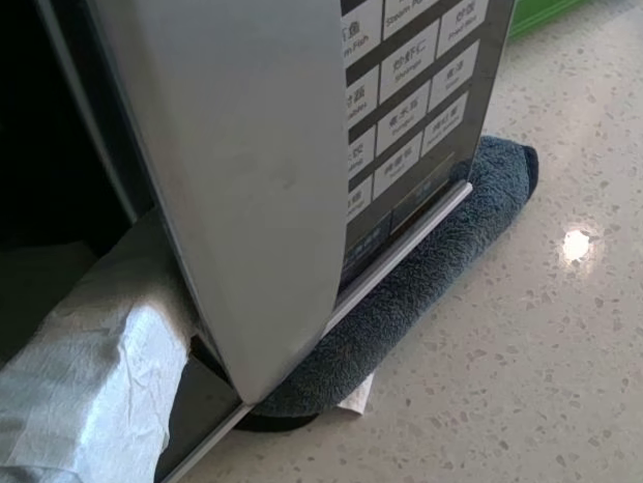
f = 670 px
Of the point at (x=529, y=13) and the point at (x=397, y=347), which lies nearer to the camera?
The point at (x=397, y=347) is the nearer one.
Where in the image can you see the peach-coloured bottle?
I can't answer that: there isn't a peach-coloured bottle in the photo.
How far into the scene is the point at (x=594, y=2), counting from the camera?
Roughly 0.369 meters.
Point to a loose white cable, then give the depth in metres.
I can't spot any loose white cable.
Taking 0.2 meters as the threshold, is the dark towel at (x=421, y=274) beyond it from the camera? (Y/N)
Y.
